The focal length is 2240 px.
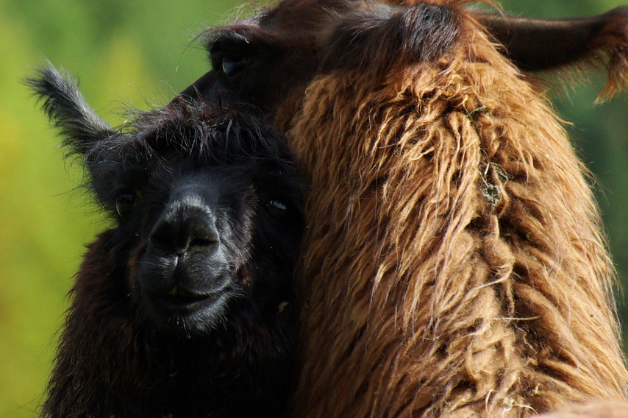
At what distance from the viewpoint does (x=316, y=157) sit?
5.55 meters

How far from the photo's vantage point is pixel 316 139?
5.61m

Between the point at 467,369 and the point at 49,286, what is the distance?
47293mm

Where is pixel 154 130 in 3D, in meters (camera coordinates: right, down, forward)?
(-0.40, -0.20, 5.58)

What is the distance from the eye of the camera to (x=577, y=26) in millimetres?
6363

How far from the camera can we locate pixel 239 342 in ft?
16.3

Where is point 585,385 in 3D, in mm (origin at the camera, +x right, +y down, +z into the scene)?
(531, 344, 4392)

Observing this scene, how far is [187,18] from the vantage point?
3140 inches

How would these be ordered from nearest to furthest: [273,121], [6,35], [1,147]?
1. [273,121]
2. [1,147]
3. [6,35]

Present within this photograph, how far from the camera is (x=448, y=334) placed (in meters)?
4.48

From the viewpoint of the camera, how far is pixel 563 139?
5529 mm

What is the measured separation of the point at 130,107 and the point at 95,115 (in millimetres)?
261

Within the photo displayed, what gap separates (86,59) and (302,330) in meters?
65.7

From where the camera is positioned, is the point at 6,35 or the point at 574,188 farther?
the point at 6,35

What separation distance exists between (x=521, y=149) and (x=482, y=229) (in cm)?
35

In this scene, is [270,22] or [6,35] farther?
[6,35]

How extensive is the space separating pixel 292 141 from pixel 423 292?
1.20 meters

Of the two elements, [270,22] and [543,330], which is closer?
[543,330]

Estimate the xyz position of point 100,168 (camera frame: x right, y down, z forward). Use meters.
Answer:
(-0.56, -0.10, 5.84)

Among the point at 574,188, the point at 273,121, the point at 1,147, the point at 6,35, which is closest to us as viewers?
the point at 574,188

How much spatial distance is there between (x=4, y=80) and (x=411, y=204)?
5630 cm

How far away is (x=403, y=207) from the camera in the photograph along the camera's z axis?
16.3 ft

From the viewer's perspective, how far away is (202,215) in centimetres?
504
